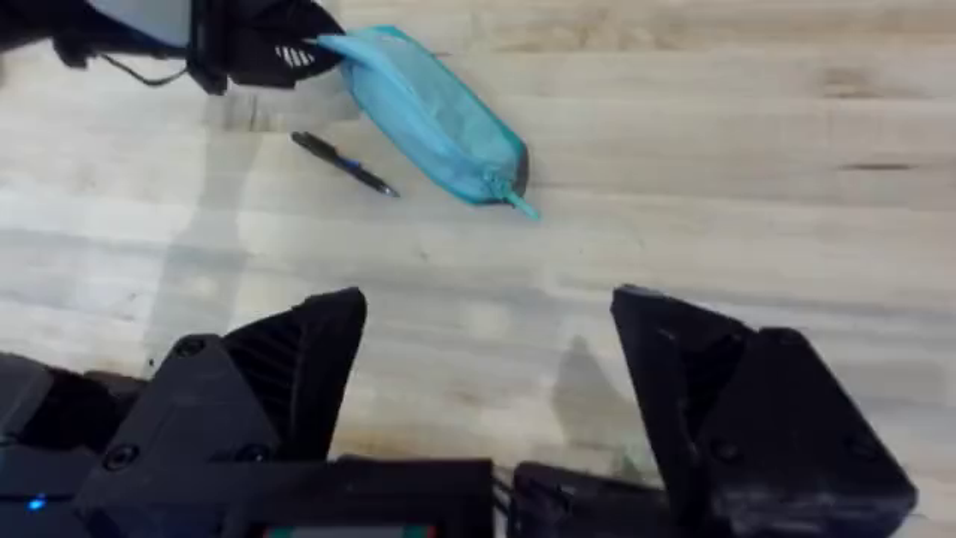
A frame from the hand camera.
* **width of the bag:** 8.4 cm
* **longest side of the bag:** 23.1 cm
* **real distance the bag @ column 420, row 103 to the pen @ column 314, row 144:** 17.7 cm
